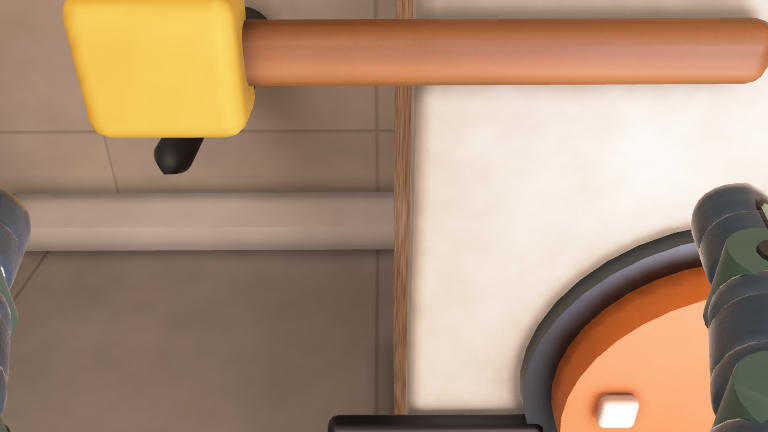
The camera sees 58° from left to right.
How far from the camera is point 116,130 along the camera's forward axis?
0.258 m

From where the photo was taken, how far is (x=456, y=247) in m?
0.326

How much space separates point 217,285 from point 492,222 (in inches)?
36.19

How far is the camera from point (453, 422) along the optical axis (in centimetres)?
37.8

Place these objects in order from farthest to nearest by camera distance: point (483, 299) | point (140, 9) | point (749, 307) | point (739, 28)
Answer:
point (483, 299) > point (739, 28) > point (140, 9) > point (749, 307)

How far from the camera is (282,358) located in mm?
1021

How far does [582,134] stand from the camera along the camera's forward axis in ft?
0.963

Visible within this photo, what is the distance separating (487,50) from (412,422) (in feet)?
0.706

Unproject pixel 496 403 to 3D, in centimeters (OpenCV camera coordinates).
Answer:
(6.3, 10.5, 38.3)

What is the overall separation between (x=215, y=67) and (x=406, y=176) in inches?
6.61

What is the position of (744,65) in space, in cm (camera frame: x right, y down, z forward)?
(13.5, -5.7, 25.8)

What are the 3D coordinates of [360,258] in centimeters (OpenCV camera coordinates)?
(-4.2, 7.6, 123.0)

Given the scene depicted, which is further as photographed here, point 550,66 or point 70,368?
point 70,368

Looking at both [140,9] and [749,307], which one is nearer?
[749,307]

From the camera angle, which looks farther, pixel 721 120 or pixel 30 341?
pixel 30 341

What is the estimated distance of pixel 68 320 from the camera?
1094 mm

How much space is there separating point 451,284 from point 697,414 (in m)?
0.139

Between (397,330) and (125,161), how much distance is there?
81.1cm

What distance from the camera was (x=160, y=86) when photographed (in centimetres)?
24.8

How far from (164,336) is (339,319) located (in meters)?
0.271

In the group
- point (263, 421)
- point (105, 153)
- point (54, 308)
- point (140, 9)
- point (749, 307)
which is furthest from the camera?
point (105, 153)

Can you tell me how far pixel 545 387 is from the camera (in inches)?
14.27

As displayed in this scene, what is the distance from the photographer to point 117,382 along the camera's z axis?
3.222ft
